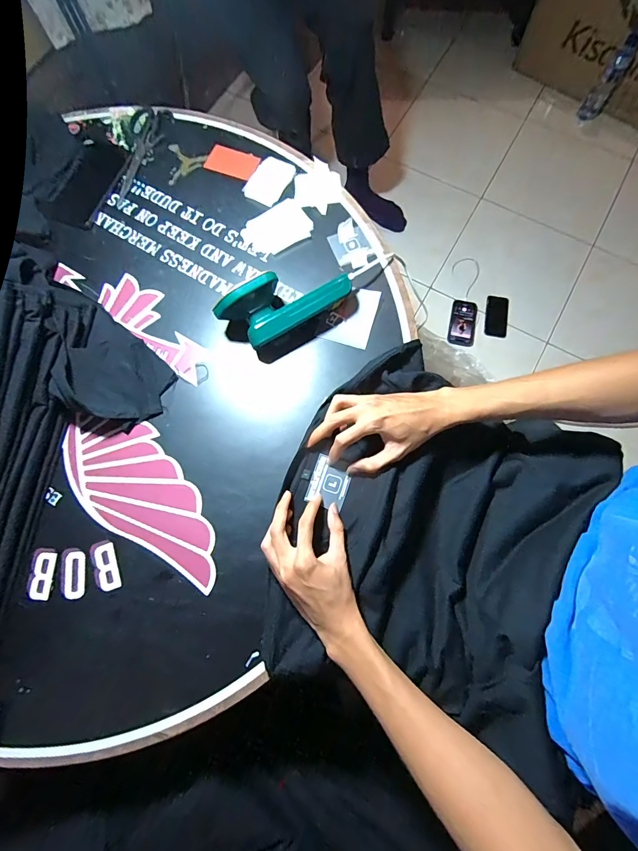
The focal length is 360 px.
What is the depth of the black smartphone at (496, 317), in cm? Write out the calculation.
Edge pixels: (498, 296), (495, 338)
Physical size across the view ≈ 13.2 cm
Apparent size = √((498 - 495)² + (338 - 296)²) = 42 px
Distance = focal length × physical size / apparent size = 360 × 13.2 / 42 = 113.1 cm
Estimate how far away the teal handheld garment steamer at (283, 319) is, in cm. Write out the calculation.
Edge pixels: (246, 339), (351, 281)
Physical size across the view ≈ 16.8 cm
Apparent size = √((351 - 246)² + (339 - 281)²) = 120 px
Distance = focal length × physical size / apparent size = 360 × 16.8 / 120 = 50.4 cm
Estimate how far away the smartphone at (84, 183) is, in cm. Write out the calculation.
Edge pixels: (110, 142), (59, 223)
Physical size across the view ≈ 16.0 cm
Apparent size = √((110 - 59)² + (223 - 142)²) = 96 px
Distance = focal length × physical size / apparent size = 360 × 16.0 / 96 = 60.0 cm
